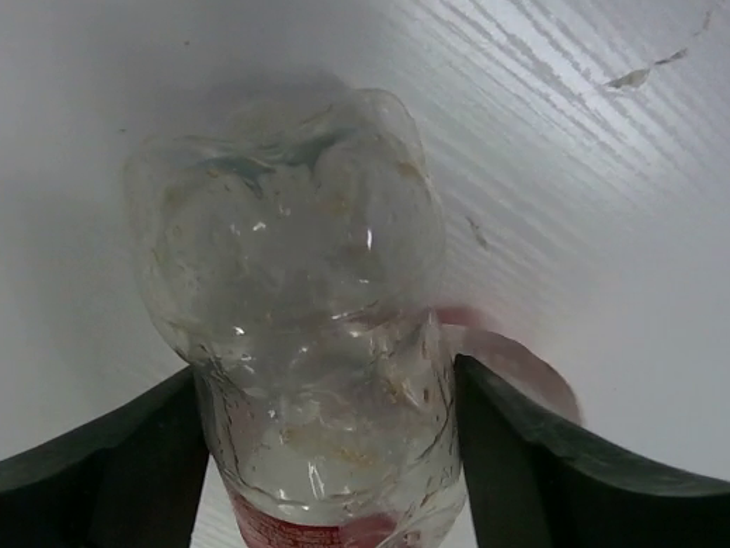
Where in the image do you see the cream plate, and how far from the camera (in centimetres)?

can't see any cream plate

